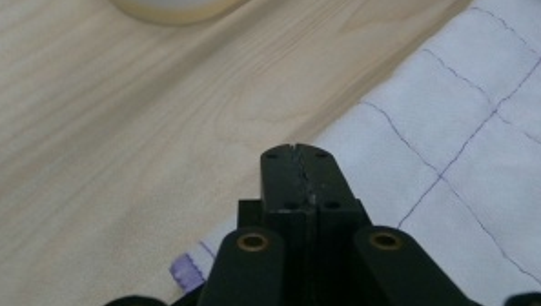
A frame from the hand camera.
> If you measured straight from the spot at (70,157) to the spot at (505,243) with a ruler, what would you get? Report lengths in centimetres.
15.6 cm.
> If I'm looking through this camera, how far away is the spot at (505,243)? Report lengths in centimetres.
13.7 cm.
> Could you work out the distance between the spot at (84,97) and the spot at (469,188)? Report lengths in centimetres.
15.1 cm.
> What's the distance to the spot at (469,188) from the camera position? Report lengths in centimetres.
14.8 cm.
